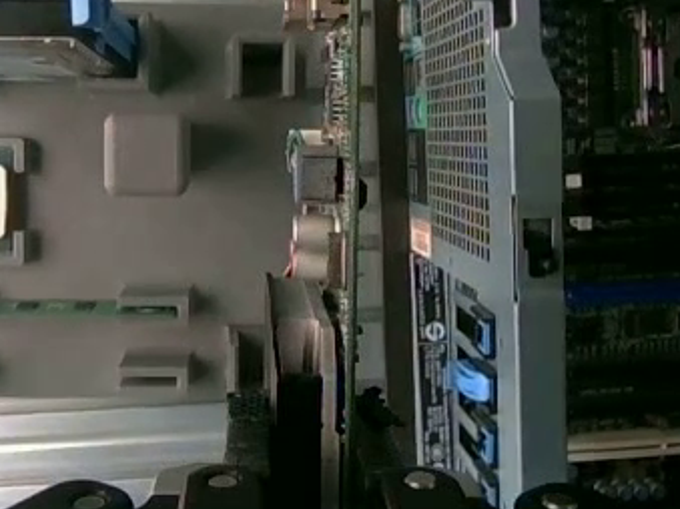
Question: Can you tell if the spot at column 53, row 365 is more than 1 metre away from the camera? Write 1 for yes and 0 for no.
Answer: 0

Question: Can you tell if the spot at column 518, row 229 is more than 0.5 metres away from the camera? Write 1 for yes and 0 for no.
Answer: 0

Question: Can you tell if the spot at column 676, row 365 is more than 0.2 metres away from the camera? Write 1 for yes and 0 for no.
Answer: 1

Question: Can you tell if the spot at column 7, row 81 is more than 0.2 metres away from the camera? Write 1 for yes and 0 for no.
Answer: 1

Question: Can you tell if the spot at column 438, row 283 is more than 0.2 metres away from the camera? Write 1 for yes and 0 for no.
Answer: 1

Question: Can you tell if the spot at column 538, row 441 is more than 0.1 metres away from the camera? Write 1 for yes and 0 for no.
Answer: 1

